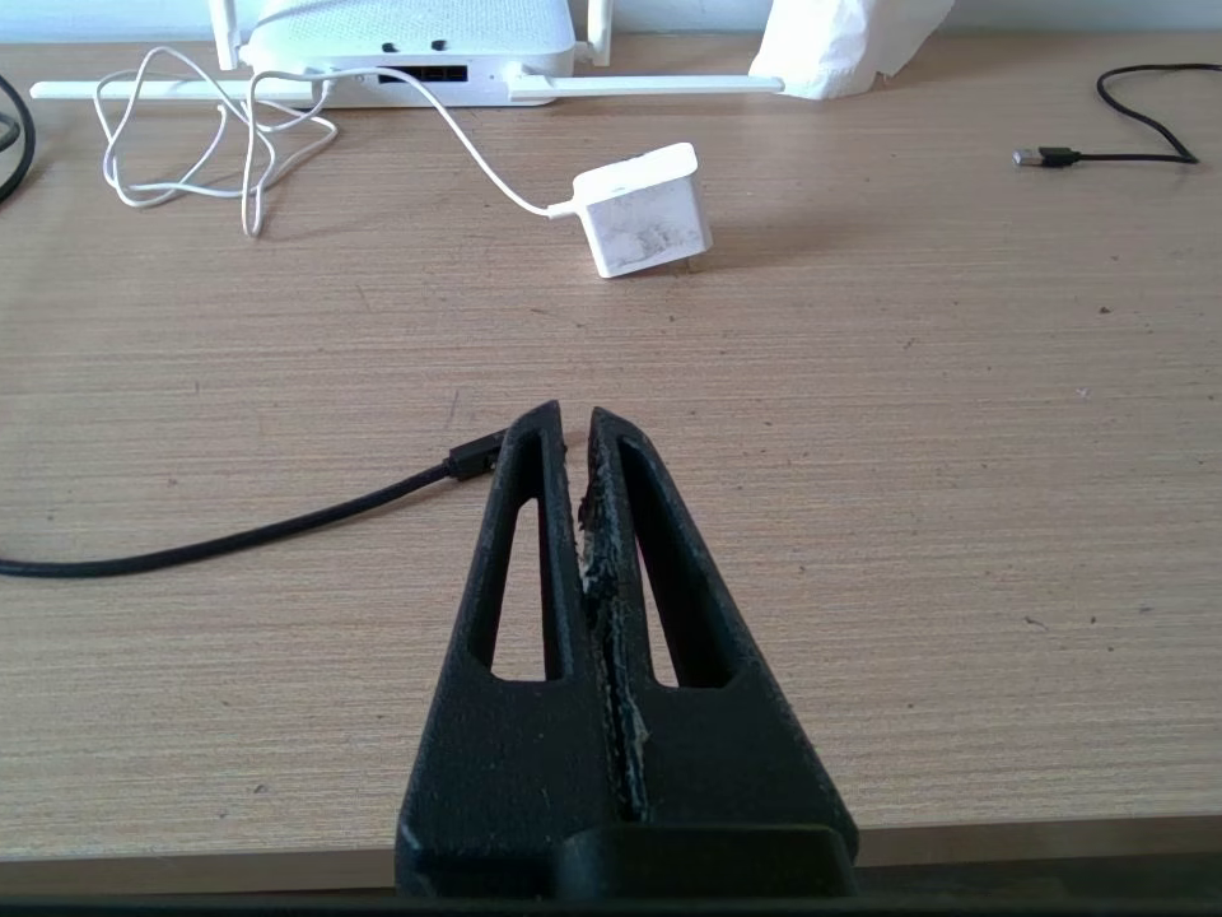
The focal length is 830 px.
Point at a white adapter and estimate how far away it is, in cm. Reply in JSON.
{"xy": [635, 195], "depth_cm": 37.5}
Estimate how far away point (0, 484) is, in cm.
30.8
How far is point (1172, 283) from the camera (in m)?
0.410
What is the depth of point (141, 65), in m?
0.509
